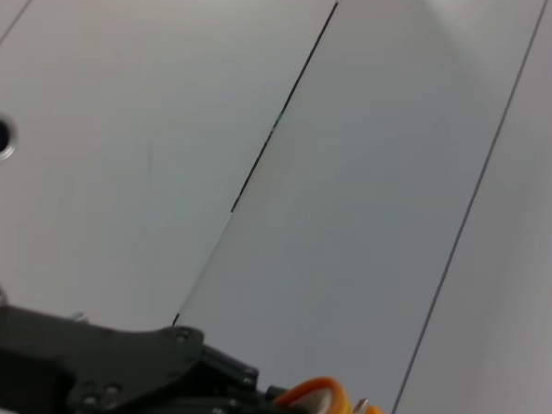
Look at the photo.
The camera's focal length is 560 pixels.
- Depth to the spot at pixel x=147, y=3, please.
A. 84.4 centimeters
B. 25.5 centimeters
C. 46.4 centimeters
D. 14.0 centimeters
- A.
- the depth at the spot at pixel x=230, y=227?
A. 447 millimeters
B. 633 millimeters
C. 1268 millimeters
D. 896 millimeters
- D.
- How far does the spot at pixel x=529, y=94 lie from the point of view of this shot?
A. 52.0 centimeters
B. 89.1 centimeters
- B.
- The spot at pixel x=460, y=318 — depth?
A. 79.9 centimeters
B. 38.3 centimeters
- A.
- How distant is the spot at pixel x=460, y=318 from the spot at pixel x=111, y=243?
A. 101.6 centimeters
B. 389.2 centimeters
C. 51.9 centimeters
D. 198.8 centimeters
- C.
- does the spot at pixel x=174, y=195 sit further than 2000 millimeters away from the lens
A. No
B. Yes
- A.
